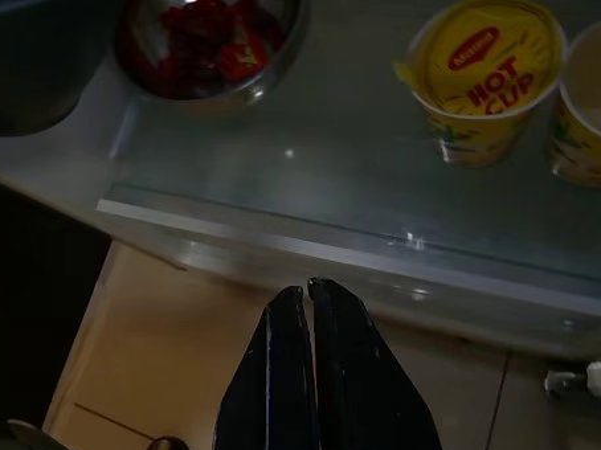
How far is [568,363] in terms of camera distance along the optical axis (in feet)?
2.12

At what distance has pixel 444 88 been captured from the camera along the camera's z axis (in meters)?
0.34

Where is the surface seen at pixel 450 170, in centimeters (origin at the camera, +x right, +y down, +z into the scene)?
(11.4, -4.2, 41.8)

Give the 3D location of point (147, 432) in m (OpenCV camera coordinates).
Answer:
(-0.220, 0.296, 0.763)

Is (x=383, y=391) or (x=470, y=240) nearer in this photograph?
(x=383, y=391)

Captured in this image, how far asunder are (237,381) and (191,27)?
390 millimetres

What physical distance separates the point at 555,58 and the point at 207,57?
0.25m

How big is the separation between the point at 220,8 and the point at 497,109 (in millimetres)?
225

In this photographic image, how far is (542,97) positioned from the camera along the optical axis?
288mm

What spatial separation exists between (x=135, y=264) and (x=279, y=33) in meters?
0.52

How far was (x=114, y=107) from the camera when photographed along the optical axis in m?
0.44

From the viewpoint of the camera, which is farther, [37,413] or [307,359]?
[37,413]

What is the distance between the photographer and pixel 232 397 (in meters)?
0.08

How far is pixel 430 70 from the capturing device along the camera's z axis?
32.7 cm

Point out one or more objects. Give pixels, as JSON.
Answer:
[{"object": "glass shelf", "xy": [369, 199]}]

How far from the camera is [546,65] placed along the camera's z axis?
299 mm

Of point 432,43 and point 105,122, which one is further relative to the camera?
point 105,122

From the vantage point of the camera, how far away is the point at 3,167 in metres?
0.36
